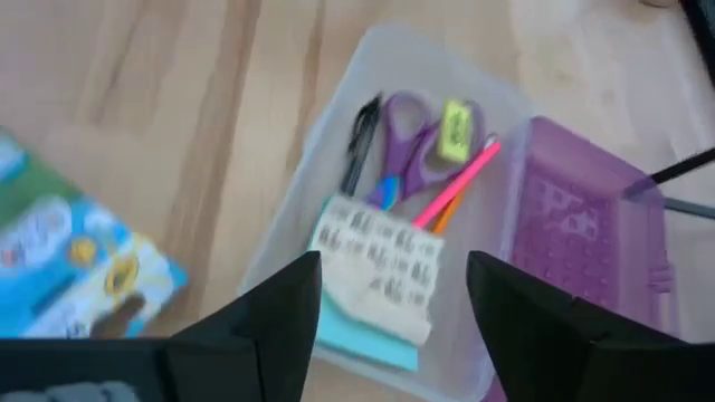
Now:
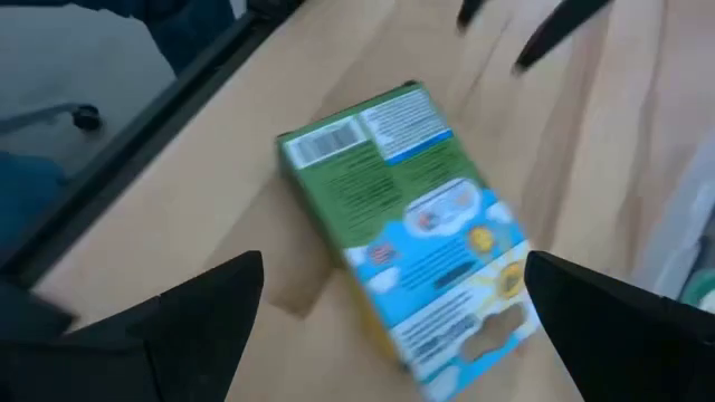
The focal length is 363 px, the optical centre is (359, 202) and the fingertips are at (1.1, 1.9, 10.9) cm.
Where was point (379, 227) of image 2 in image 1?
out of view
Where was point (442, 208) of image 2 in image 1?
[31, 235]
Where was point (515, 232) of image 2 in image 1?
[118, 230]
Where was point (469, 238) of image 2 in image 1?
[68, 253]
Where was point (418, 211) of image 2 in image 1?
out of view
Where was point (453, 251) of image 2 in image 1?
[50, 272]
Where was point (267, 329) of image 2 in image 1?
out of view
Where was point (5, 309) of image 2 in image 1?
out of view
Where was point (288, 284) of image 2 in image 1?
out of view
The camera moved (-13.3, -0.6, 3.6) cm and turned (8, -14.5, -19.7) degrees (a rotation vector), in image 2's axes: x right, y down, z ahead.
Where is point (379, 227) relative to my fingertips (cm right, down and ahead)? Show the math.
In image 1: out of view, so can't triangulate
Depth by eye ~ 13.8 cm
Right of the camera = (x - centre x) * depth / focal length = (379 - 359) * 13.8 / 363 = 0.8 cm
Down from the camera = (y - centre y) * depth / focal length = (227 - 202) * 13.8 / 363 = 1.0 cm
Offset = (right, down, depth) - fingertips = (0.8, 1.0, 13.8) - (1.1, 1.9, 10.9) = (-0.3, -0.9, 2.9) cm
Between the fingers? no
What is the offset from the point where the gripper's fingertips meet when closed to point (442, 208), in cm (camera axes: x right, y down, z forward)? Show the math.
In image 1: (31, 235)
Lens distortion: small
With the camera's turn undone = (31, 235) rotated by (-8, 14.5, 19.7) degrees = (166, 195)
Disparity in x = 166 - 442 = -276 px
Pixels from centre = 166 - 359 = -193 px
Depth = (focal length * move right - pixels from centre * move ahead) / disparity = (363 * (-13.3) - (-193) * 3.6) / (-276) = (-4827.9 - (-694.8)) / (-276) = -4133.1 / (-276) = 15.0 cm
Right of the camera = (x - centre x) * depth / focal length = (442 - 359) * 15.0 / 363 = 3.4 cm
Down from the camera = (y - centre y) * depth / focal length = (208 - 202) * 15.0 / 363 = 0.2 cm
Offset = (right, down, depth) - fingertips = (3.4, 0.2, 15.0) - (1.1, 1.9, 10.9) = (2.3, -1.7, 4.1) cm
Between the fingers? no
